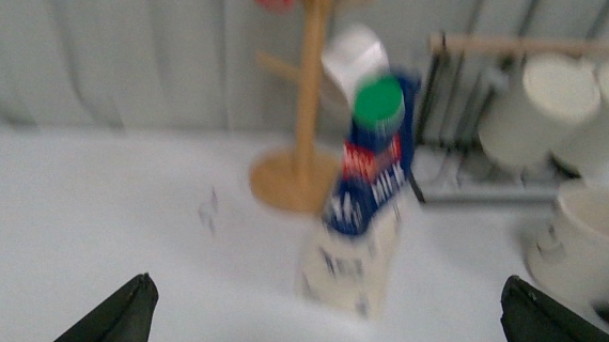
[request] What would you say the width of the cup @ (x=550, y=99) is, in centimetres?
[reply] 7.6 centimetres.
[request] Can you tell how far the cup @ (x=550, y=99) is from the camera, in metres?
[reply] 0.400 metres.
